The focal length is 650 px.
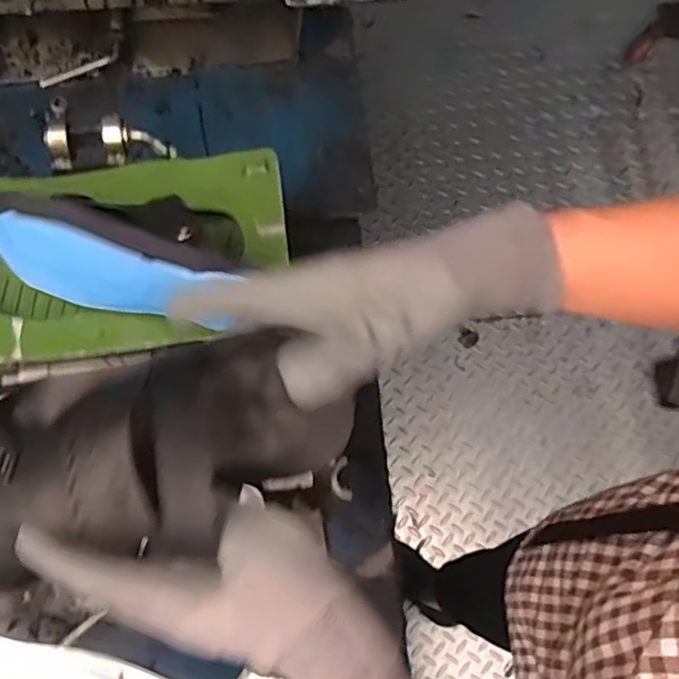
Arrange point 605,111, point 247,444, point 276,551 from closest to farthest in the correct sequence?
point 276,551, point 247,444, point 605,111

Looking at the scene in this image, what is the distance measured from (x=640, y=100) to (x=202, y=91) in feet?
4.31

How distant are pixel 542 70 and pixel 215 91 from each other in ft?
3.91

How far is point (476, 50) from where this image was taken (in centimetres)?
177.4

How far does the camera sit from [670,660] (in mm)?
297

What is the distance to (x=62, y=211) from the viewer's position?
0.46 m

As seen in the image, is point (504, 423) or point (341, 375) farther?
point (504, 423)

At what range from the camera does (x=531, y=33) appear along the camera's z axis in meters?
1.85

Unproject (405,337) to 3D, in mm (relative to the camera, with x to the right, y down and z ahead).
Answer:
(31, 2, 337)

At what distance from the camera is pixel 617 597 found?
430mm

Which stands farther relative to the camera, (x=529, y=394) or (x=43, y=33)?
(x=529, y=394)

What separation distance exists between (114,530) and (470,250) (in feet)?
0.74

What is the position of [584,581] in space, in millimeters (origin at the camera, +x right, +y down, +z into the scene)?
(199, 202, 536)

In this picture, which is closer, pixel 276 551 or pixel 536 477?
pixel 276 551

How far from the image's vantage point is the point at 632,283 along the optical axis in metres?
0.38

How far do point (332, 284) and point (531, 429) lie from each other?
113.0cm

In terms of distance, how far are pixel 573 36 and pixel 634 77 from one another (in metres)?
0.27

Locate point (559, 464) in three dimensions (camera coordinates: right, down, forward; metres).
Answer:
(0.442, 0.269, 1.380)

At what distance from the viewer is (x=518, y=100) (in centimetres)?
173.3

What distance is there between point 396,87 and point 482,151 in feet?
0.89

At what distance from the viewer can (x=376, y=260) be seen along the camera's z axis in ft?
1.18

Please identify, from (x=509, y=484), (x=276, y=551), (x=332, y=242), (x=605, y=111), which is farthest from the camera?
(x=605, y=111)

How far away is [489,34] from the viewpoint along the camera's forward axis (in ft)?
5.94
